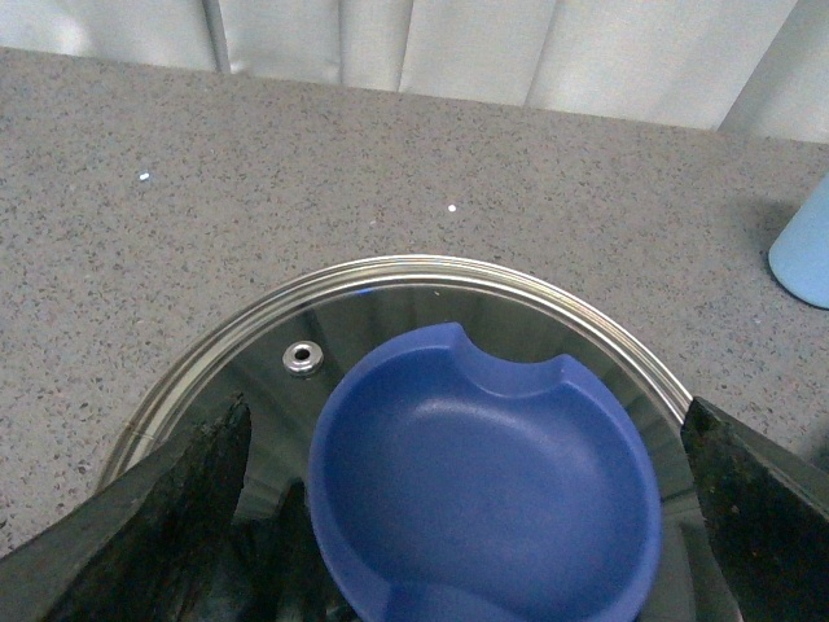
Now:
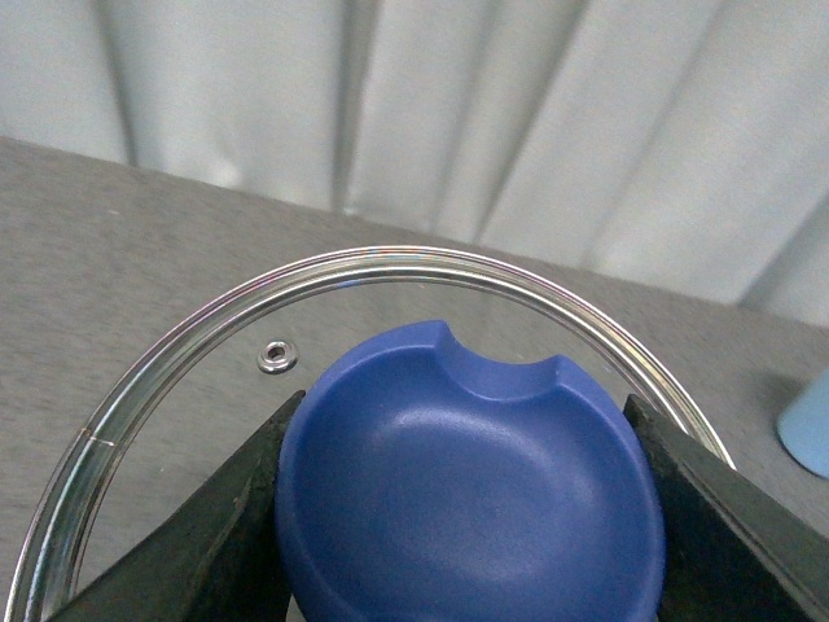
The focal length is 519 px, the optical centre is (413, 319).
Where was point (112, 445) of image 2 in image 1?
moved
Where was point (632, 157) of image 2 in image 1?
out of view
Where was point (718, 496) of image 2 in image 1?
on the gripper
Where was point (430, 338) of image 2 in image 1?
moved
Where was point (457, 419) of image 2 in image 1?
moved
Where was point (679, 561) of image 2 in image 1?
on the gripper
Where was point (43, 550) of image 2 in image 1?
moved
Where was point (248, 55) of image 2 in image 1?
out of view
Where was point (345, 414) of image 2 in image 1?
moved
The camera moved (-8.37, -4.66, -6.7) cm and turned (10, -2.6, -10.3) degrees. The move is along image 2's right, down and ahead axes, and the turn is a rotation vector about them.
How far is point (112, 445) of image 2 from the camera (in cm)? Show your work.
In image 1: it moved, so can't triangulate
Estimated depth ≈ 11.8 cm
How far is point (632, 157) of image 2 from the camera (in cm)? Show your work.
In image 1: out of view, so can't triangulate
Estimated depth ≈ 38.6 cm
